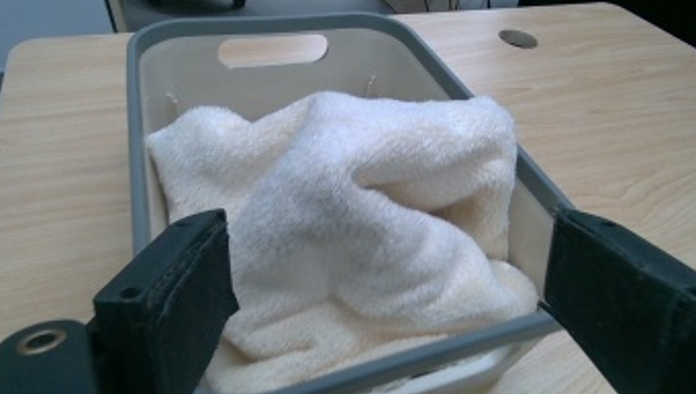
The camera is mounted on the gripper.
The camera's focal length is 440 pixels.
Q1. Is the camera closer to the spot at (x=11, y=248) than to the spot at (x=260, y=343)?
[A] No
[B] Yes
A1. A

Q2. The spot at (x=490, y=331) and the spot at (x=201, y=5): which of them is farther from the lens?
[A] the spot at (x=201, y=5)
[B] the spot at (x=490, y=331)
A2. A

Q3. Tell me how far into the scene the spot at (x=168, y=362) sits, measured from the camera.
[A] 36 millimeters
[B] 68 millimeters
A3. B

